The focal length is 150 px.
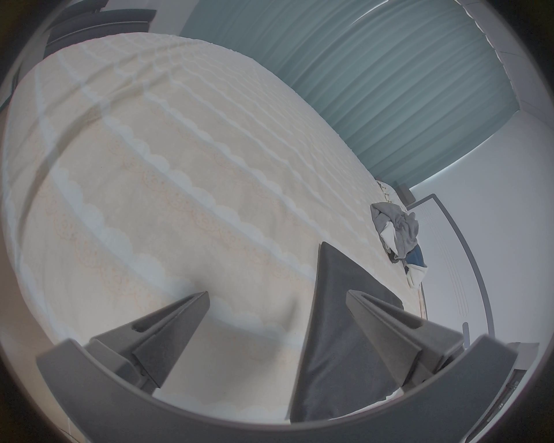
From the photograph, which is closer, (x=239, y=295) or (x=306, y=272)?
(x=239, y=295)

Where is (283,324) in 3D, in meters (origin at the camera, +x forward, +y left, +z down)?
(0.122, -0.007, 0.095)

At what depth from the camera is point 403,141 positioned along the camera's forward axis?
108.8 centimetres

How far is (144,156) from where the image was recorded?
0.105 m

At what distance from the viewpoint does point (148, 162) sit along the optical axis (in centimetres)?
10.6

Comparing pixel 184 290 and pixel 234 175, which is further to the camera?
pixel 234 175

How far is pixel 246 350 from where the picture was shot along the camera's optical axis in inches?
3.62

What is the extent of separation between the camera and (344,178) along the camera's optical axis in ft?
1.501

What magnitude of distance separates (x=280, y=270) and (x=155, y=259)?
0.111m

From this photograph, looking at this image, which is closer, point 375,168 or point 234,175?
point 234,175

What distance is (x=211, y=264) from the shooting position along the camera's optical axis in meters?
0.110

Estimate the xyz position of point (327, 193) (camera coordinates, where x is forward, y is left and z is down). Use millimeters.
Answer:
(307, -111, -61)

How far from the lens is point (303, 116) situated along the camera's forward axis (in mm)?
537

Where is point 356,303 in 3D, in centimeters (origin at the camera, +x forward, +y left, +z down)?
(7.6, -4.8, 4.9)

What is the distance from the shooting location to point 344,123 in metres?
1.216

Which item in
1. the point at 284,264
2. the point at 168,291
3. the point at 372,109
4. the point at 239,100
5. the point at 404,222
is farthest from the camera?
the point at 372,109

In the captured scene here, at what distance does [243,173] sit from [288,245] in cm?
10.2

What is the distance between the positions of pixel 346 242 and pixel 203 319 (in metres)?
0.260

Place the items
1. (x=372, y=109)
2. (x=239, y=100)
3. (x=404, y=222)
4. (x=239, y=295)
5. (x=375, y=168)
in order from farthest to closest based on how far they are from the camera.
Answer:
(x=375, y=168) → (x=372, y=109) → (x=404, y=222) → (x=239, y=100) → (x=239, y=295)

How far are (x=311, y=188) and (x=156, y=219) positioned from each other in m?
0.239

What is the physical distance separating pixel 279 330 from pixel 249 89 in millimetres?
527

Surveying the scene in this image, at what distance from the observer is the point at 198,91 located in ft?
0.633

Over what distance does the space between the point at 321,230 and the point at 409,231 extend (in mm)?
456
